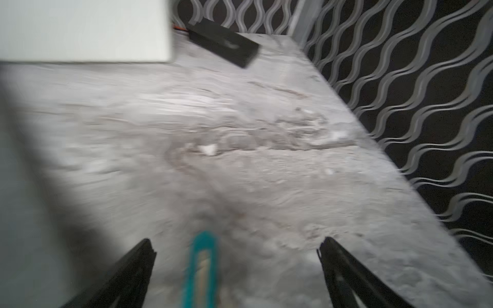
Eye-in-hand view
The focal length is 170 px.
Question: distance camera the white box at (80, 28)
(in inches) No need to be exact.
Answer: about 9 inches

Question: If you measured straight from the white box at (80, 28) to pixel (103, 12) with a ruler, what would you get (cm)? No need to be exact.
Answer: about 4 centimetres

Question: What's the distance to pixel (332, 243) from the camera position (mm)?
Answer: about 87 millimetres

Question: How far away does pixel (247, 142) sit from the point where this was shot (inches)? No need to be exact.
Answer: about 10 inches

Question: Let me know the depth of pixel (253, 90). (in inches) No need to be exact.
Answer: about 13 inches

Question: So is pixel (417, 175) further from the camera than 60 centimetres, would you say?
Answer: no

